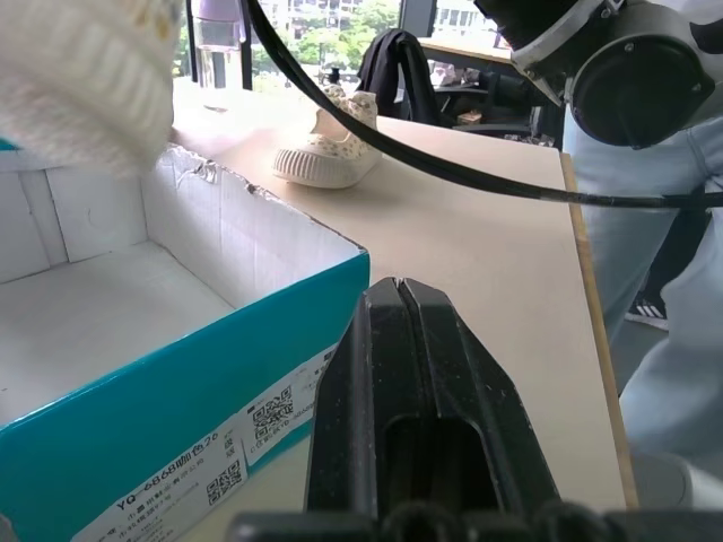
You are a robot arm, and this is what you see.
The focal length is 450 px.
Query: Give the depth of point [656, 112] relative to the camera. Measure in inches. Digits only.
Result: 9.2
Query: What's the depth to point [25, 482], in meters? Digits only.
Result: 0.105
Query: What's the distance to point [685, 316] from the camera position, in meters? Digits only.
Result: 0.703
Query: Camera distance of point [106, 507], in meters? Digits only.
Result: 0.129
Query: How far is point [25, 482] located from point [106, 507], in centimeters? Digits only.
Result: 3.1
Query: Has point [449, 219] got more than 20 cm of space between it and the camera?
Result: yep
